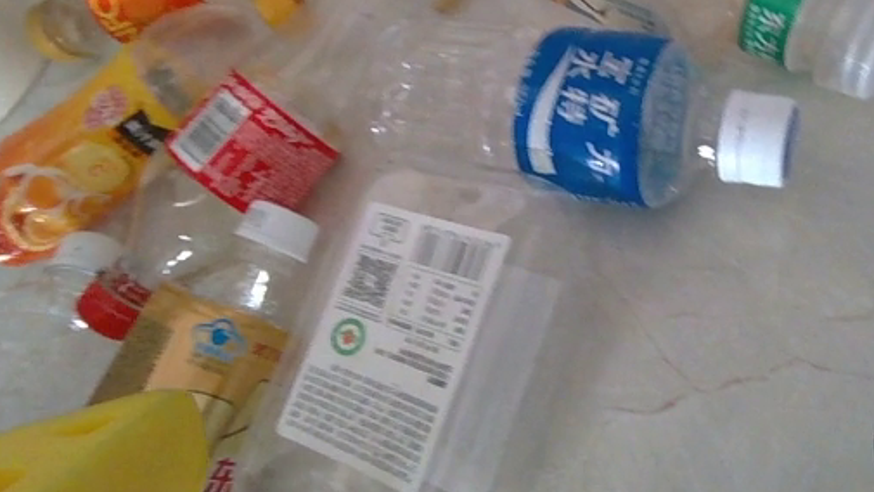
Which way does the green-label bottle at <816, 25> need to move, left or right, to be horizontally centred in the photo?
left
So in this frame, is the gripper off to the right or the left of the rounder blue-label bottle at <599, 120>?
left
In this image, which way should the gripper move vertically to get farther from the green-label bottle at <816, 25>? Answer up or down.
down
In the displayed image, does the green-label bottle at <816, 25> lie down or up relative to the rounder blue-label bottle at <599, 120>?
up
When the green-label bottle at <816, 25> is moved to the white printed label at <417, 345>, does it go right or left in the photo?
left
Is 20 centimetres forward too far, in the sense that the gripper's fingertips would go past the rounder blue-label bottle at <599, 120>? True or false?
true
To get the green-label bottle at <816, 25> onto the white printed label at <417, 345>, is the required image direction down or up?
down
